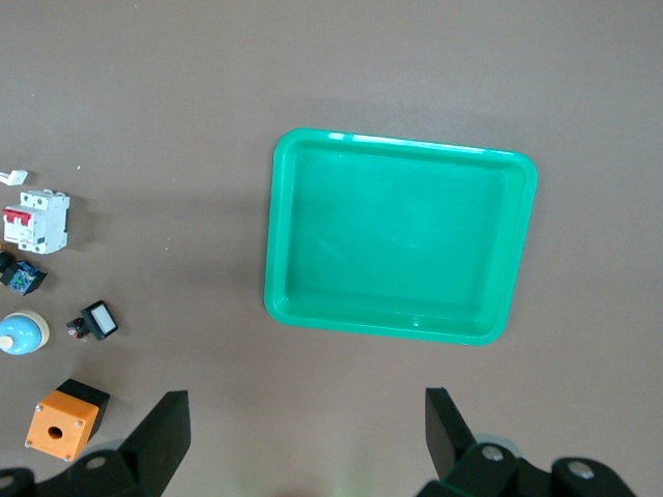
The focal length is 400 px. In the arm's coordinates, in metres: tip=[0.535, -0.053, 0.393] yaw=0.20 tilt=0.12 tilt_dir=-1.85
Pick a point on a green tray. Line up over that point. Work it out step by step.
Green tray: pixel (397, 235)
Going straight down, the gripper lands at: (338, 230)
Error right in the picture ≈ 0.080 m
Error up in the picture ≈ -0.008 m
Picture right, in the arm's axes = (cos(yaw), sin(yaw)) = (cos(0.20), sin(0.20)) = (0.980, 0.199)
Picture up, in the arm's axes = (-sin(yaw), cos(yaw)) = (-0.199, 0.980)
Move = error right × picture right + error up × picture up = 0.080 × (0.980, 0.199) + (-0.008) × (-0.199, 0.980) = (0.080, 0.008) m
Goal = tip + move = (0.535, -0.053) + (0.080, 0.008) = (0.615, -0.045) m
Distance to move = √(0.080² + 0.008²) = 0.080 m
Lined up before the move (within 0.02 m)? 0.080 ≥ 0.02, so no
